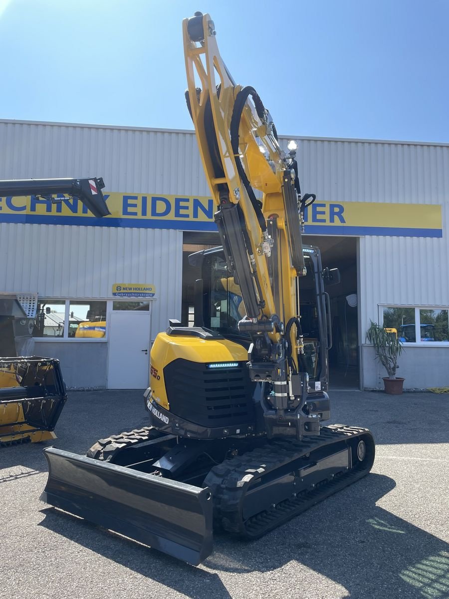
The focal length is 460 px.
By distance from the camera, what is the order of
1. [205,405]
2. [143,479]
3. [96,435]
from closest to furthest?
1. [143,479]
2. [205,405]
3. [96,435]

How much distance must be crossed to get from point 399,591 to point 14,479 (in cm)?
414

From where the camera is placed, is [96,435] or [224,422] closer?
[224,422]

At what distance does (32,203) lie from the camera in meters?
12.4

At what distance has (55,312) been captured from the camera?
40.2 ft

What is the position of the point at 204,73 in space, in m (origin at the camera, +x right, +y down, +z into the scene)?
(-0.16, -1.81, 3.65)

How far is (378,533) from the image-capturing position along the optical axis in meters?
3.73

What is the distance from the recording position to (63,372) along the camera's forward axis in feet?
39.4

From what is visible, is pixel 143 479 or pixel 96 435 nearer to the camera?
pixel 143 479

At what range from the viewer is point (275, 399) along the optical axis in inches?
162

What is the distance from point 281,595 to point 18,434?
16.5 ft

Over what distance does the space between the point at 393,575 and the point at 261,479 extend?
1.18 meters

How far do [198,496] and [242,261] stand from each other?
188 centimetres

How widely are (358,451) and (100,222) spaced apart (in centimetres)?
958

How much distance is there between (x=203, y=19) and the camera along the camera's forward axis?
3467 mm

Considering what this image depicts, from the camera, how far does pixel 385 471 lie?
17.9 ft

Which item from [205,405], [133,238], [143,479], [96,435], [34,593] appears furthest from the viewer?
[133,238]

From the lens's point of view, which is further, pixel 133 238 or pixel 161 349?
pixel 133 238

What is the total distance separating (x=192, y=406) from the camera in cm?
416

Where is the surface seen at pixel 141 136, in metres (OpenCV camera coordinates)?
(-2.35, -4.60, 12.87)

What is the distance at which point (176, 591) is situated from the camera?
9.46ft

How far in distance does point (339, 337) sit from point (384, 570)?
19.8 meters

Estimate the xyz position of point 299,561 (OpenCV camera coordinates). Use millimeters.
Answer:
(539, 1879, 3273)
